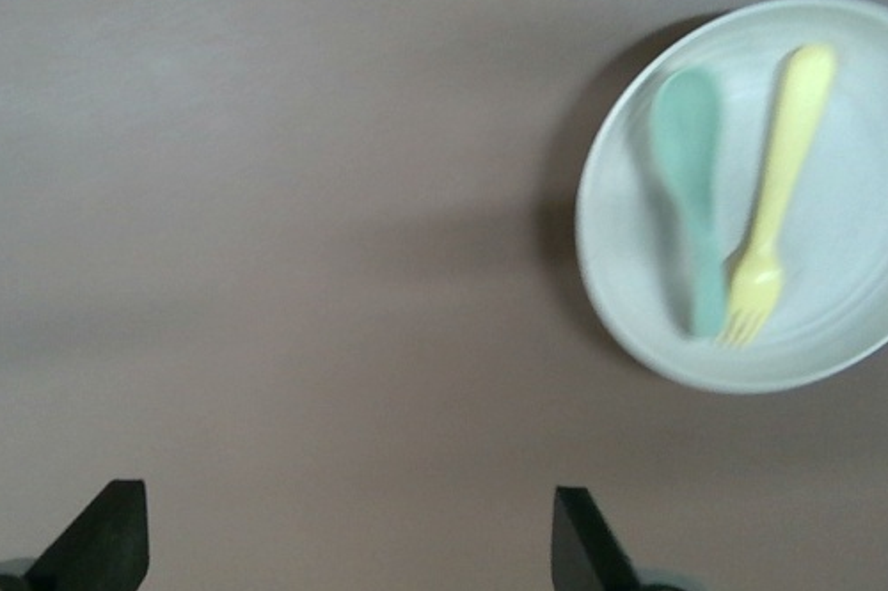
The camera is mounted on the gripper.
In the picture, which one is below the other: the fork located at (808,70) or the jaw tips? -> the jaw tips
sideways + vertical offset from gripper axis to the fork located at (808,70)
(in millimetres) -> right 217, then up 143
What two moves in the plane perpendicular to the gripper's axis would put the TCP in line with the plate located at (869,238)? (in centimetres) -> right 26.9, then up 5.8
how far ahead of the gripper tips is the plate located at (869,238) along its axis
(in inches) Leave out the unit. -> 8.5
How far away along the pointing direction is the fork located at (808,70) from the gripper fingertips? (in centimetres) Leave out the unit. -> 19.0
